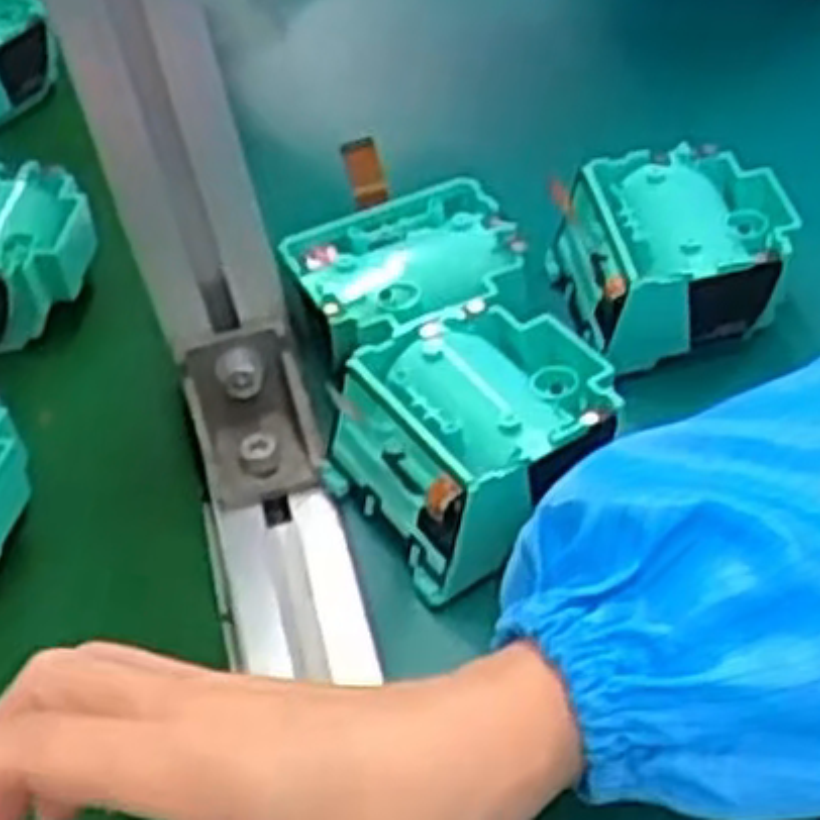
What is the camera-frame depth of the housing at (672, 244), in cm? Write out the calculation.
Opposite edges: (545, 259), (791, 257)
True size across the view ~ 8.5 cm
Size in the image = sqrt((791 - 545)**2 + (259 - 257)**2) = 246 px
Focal length ~ 1440 px
Depth = focal length * true size / size in the image = 1440 * 8.5 / 246 = 49.8 cm
